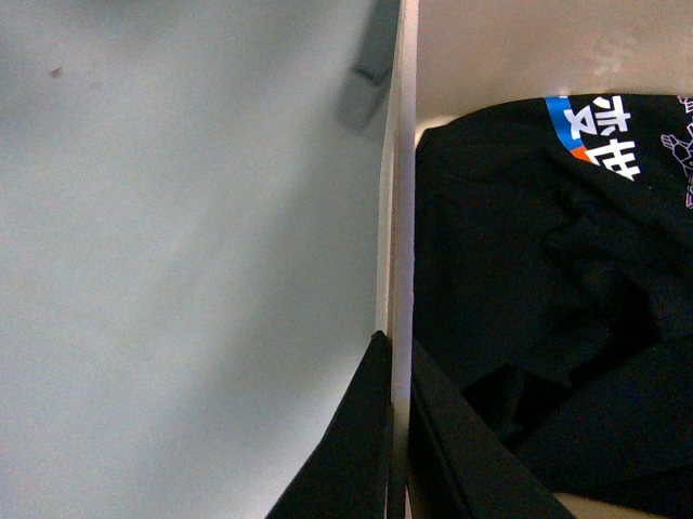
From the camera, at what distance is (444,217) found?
0.841 feet

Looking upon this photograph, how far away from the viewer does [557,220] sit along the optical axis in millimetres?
259

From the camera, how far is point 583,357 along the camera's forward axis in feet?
0.800

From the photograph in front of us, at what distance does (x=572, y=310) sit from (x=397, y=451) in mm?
213

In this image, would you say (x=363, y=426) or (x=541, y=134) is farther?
(x=541, y=134)

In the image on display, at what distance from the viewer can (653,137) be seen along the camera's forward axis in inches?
10.12

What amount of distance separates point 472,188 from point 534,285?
68 millimetres

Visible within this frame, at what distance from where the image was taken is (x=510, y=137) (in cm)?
26.4

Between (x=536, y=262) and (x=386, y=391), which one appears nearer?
(x=386, y=391)

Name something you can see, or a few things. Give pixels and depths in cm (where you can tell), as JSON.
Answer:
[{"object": "clothes", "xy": [541, 281], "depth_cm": 25.1}, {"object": "thin hamper wall", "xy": [400, 195]}]

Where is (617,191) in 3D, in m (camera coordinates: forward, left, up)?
(0.252, -0.160, 0.044)

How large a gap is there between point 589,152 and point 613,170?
0.017m

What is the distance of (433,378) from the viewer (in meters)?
0.079

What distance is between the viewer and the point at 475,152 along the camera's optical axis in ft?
0.859

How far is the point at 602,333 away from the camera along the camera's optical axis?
9.73 inches

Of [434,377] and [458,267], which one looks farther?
[458,267]

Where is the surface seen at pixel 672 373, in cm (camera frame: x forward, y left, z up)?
(24.3, -18.6, -6.1)

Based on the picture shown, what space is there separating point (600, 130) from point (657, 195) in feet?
0.167
